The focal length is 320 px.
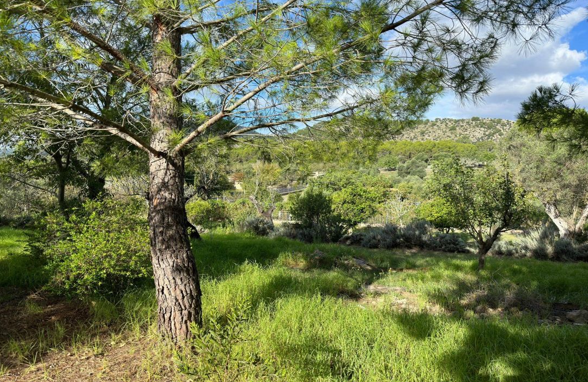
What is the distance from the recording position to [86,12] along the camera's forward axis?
279cm

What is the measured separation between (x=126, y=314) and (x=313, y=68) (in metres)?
3.13

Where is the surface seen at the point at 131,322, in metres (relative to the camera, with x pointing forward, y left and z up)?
(3.27, 1.68, -1.35)

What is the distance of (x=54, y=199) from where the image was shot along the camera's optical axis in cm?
1138

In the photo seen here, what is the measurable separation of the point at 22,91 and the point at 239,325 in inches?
87.5

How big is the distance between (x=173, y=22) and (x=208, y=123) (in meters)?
1.12

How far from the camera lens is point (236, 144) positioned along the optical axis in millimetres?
3810

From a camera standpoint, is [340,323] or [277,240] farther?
[277,240]

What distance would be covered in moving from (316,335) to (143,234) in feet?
8.89

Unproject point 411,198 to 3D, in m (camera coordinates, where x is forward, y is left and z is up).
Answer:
(24.02, -8.81, -0.60)

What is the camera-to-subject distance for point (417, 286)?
17.0 ft

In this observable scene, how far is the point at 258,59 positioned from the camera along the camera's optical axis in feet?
7.62

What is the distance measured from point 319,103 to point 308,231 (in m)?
9.34

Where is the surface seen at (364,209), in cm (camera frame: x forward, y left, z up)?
(1366, -303, -81)

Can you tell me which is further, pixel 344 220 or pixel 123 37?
pixel 344 220

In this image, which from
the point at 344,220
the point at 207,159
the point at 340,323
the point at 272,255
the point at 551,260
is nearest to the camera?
the point at 340,323

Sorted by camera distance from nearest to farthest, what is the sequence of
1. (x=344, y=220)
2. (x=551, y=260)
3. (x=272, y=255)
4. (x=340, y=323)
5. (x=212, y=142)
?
(x=212, y=142) → (x=340, y=323) → (x=272, y=255) → (x=551, y=260) → (x=344, y=220)

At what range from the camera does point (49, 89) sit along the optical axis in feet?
10.4

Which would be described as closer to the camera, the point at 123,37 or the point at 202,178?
the point at 123,37

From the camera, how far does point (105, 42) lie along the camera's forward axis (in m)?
2.51

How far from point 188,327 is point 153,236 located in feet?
2.77

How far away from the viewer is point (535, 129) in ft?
13.3

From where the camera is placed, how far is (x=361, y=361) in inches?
95.0
